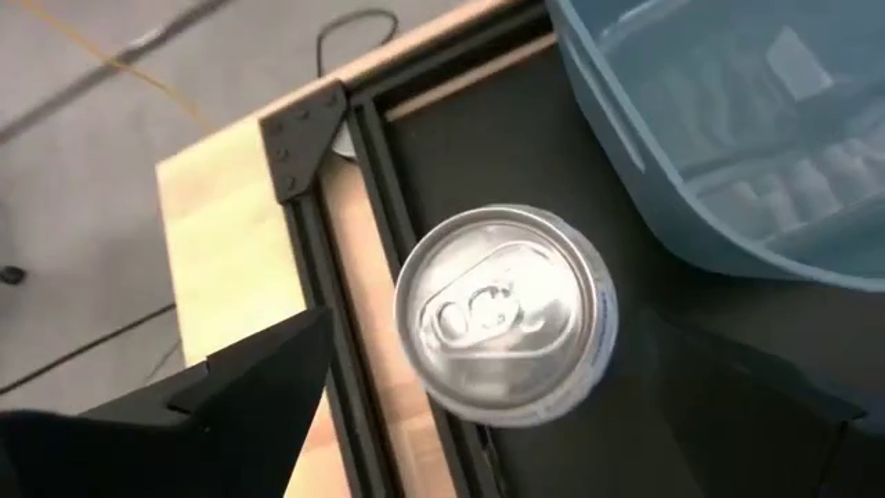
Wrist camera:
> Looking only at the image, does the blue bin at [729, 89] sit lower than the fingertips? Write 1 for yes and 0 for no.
0
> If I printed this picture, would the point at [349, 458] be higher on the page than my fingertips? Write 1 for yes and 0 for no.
0
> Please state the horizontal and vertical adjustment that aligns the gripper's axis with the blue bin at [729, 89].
right 0.131 meters, then up 0.057 meters
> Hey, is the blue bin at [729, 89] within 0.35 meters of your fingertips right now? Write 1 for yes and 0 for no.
1
